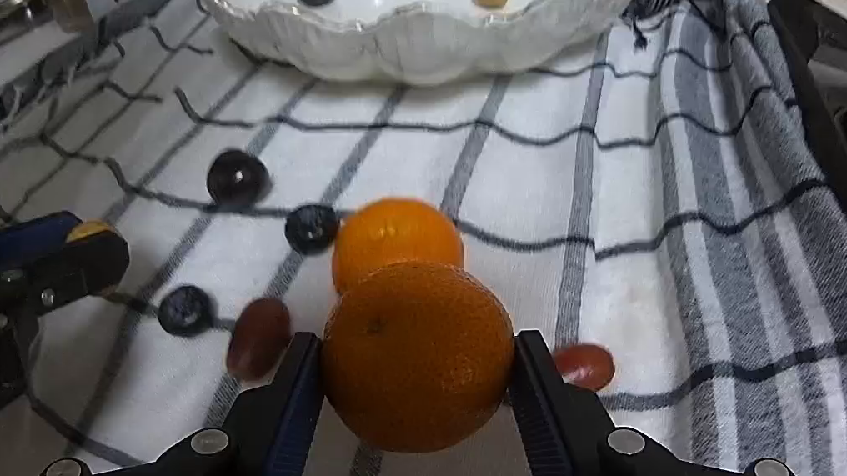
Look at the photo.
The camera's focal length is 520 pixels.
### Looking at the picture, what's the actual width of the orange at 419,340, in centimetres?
Best guess: 4.2 centimetres.

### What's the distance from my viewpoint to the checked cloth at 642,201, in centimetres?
It's roughly 20.4 centimetres from the lens.

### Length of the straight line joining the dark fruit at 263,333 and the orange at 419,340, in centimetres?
I get 8.1 centimetres.

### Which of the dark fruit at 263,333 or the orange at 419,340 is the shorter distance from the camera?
The orange is nearer the lens.

